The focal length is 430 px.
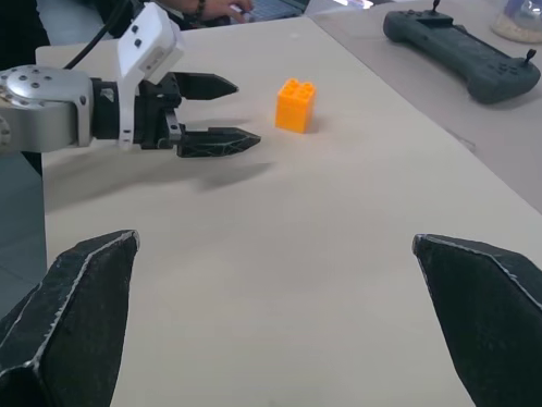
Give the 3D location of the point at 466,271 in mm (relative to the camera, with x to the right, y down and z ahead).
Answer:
(37, 13, 84)

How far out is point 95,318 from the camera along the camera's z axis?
2.81 inches

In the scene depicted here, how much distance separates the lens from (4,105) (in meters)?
0.29

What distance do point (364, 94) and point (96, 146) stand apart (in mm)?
298

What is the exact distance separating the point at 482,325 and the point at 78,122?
31.9cm

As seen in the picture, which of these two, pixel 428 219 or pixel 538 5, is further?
pixel 538 5

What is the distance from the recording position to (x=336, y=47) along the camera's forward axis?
0.59 m

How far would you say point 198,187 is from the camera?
366mm

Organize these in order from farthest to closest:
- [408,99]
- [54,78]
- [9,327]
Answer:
[408,99] → [54,78] → [9,327]

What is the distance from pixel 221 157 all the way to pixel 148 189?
74 millimetres

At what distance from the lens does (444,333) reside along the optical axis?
0.09m

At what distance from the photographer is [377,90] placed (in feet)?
1.67

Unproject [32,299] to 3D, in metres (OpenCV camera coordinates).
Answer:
(-0.037, 0.015, 0.064)

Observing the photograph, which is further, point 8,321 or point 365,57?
point 365,57

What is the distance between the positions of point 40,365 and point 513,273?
7.3cm

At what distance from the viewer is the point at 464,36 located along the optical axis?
577mm

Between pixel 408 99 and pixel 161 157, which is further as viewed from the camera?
pixel 408 99

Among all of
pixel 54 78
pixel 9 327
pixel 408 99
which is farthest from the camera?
pixel 408 99

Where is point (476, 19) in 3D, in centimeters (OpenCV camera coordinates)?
(33.1, -29.9, 70.8)

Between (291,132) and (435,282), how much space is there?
0.35m

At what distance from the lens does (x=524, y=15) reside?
0.63m

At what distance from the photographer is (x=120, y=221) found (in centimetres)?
33.4

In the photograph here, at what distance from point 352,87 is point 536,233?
0.821ft
